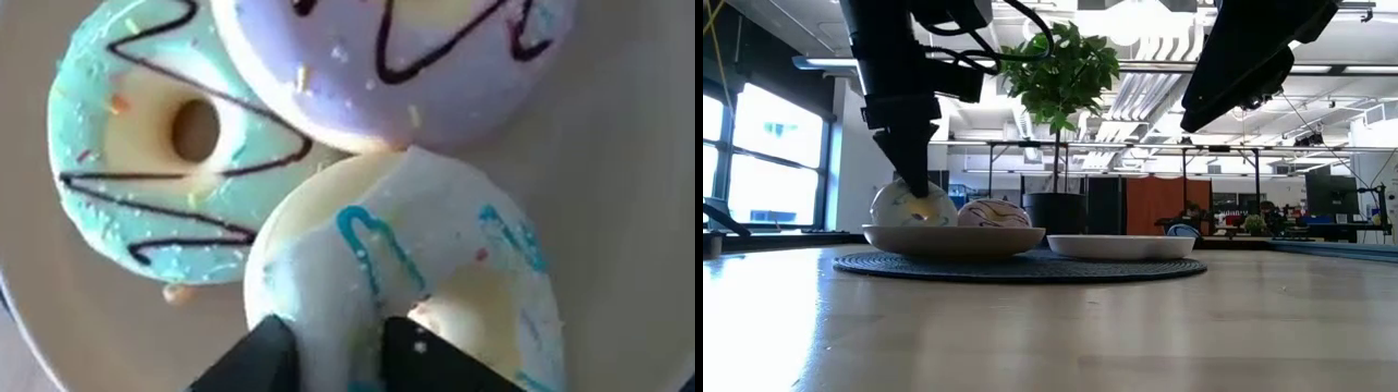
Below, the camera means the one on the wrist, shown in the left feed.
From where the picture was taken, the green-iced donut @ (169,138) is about 14.9 centimetres away.
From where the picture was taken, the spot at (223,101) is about 14.1 centimetres away.
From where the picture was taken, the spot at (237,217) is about 14.0 centimetres away.
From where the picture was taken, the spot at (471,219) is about 11.7 centimetres away.
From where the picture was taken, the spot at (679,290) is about 13.5 centimetres away.
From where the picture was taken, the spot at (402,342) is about 9.5 centimetres away.
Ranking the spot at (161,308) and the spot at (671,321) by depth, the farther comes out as the spot at (161,308).
